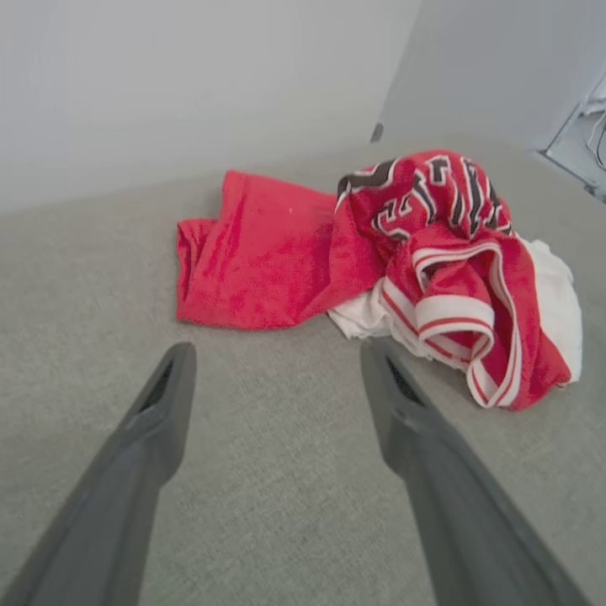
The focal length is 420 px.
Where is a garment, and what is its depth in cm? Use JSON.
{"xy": [401, 253], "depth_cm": 28.0}
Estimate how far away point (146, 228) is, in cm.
33.2
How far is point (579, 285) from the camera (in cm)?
37.0
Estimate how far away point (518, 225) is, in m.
0.426
